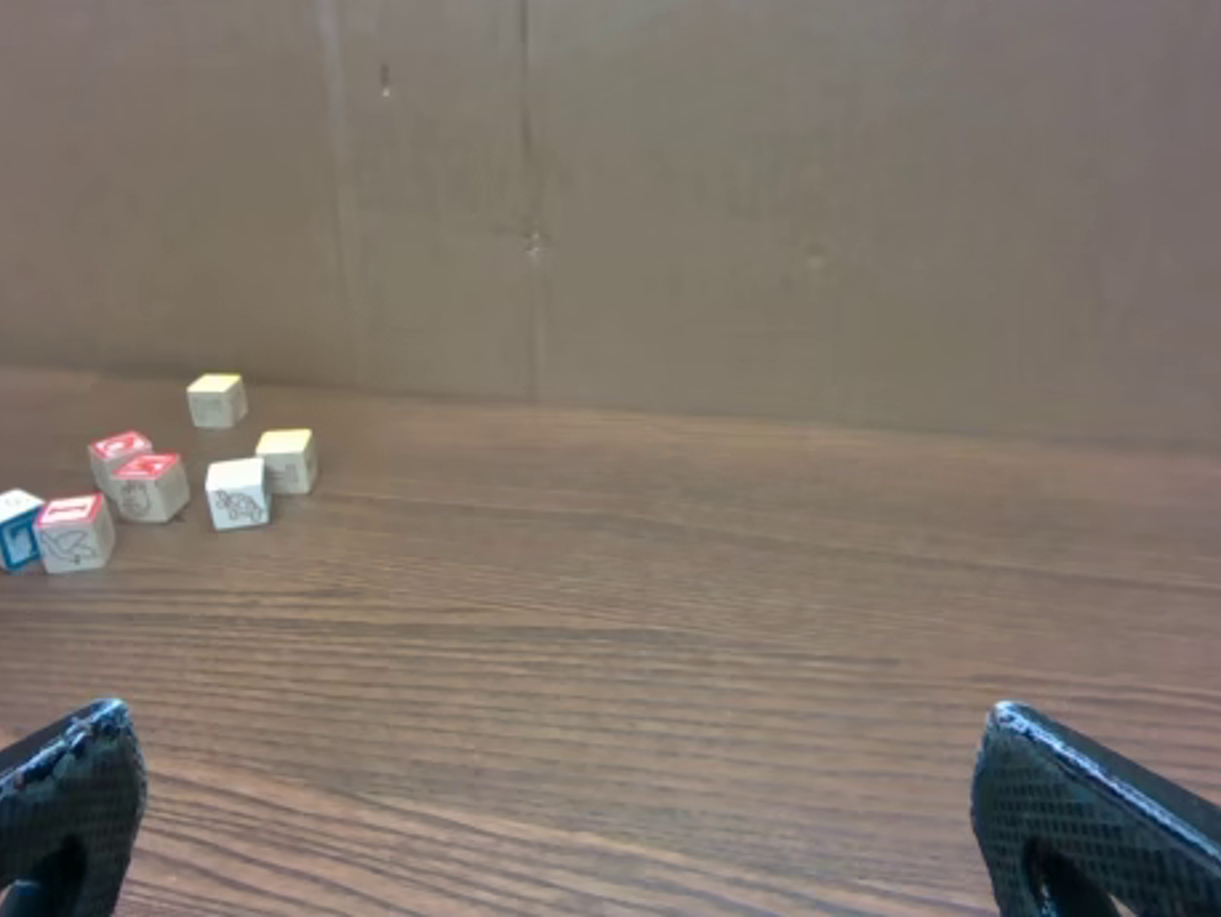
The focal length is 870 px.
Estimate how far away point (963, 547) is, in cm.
46.1
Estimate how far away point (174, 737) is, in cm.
35.1
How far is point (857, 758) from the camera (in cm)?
33.2
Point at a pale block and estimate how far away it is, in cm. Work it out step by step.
Location: (1, 518)
Edge pixels: (3, 494), (3, 569)
Span in pixels = 569 - 494 = 75 px
Physical span ~ 4.1 cm
Depth = focal length * physical span / span in pixels = 870 * 4.1 / 75 = 47.6 cm
